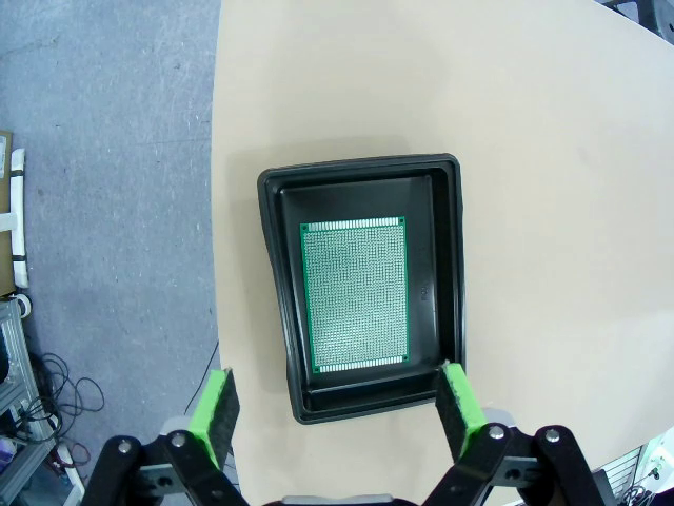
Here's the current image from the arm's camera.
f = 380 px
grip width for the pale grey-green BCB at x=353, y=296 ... 78 millimeters
